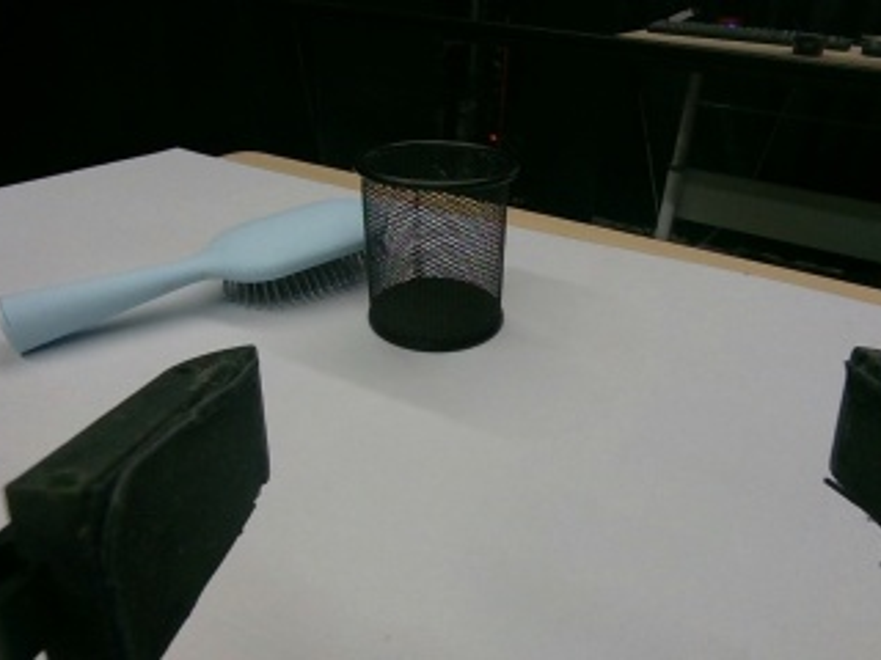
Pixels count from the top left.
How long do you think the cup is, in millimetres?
128 mm
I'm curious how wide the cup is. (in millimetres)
73 mm
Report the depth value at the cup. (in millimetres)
289 mm
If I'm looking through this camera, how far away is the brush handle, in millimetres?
308 mm
